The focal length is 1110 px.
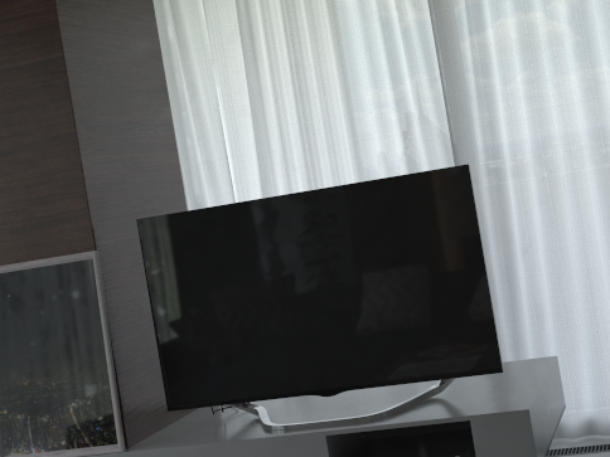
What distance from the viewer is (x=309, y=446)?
12.2ft

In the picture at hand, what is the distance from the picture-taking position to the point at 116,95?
426 centimetres

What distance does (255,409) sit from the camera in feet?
13.5

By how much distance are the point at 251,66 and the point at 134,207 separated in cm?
127

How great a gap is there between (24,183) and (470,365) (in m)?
1.70

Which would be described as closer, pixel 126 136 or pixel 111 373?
pixel 111 373

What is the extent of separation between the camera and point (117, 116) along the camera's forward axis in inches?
167

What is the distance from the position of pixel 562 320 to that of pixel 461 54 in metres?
1.28

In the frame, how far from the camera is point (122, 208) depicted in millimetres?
4184

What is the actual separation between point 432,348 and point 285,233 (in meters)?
0.65

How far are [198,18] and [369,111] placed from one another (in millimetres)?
963

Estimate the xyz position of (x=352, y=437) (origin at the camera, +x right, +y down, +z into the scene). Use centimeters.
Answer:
(17, 73, 394)

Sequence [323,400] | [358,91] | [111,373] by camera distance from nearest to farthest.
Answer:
[111,373] < [323,400] < [358,91]

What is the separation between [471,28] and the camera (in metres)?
4.88

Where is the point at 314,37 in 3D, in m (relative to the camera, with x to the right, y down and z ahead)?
(0.04, -0.90, 5.20)

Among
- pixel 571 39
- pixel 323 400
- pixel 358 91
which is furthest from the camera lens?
pixel 358 91

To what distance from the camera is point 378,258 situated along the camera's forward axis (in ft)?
12.4

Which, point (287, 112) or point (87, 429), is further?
point (287, 112)

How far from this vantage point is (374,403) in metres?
3.99

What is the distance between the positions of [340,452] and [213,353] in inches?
23.1

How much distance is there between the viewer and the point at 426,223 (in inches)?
147

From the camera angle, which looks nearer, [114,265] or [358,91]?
[114,265]

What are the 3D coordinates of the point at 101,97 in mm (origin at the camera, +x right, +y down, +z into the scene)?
(-748, -485, 4151)
